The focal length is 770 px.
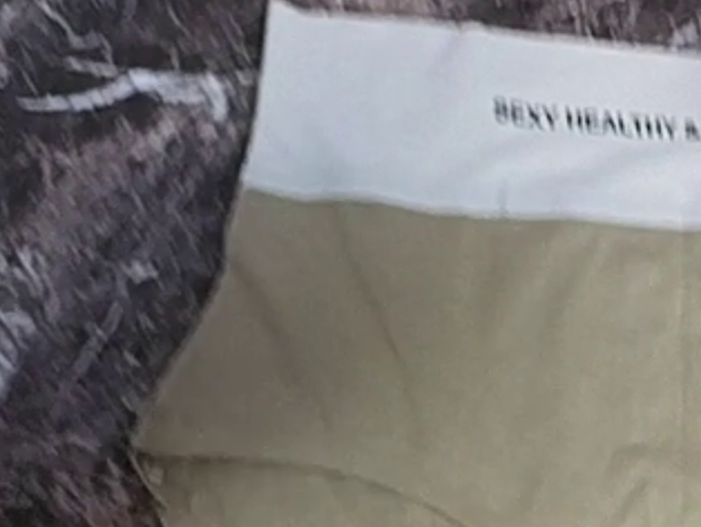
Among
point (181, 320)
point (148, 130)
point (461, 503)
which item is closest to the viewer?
point (461, 503)

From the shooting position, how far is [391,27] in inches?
10.59

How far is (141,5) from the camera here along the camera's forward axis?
0.910 ft

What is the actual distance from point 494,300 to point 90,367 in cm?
13.2

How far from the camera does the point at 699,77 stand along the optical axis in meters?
0.260

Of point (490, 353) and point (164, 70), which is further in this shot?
point (164, 70)

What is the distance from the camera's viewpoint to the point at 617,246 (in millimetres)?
242

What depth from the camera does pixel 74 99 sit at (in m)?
0.267

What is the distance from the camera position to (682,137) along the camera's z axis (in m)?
0.253

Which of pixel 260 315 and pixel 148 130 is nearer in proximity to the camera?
pixel 260 315

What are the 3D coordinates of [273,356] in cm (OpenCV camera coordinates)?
(-2.4, 2.9, 23.7)

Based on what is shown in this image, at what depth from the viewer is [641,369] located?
23.0 cm

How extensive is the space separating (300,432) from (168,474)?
4.4 cm

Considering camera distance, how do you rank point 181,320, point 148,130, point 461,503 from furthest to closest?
point 148,130
point 181,320
point 461,503

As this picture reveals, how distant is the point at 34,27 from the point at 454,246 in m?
0.185

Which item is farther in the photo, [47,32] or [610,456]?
[47,32]

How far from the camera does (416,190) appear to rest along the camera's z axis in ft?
0.822

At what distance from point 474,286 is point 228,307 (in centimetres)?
7.8

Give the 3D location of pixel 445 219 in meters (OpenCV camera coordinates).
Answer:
(0.031, -0.014, 0.247)

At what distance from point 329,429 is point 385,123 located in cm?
10.4

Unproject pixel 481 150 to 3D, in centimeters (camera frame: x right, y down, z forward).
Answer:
(4.4, -3.8, 25.4)

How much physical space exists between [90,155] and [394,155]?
0.350 feet

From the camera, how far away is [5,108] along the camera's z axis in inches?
10.53
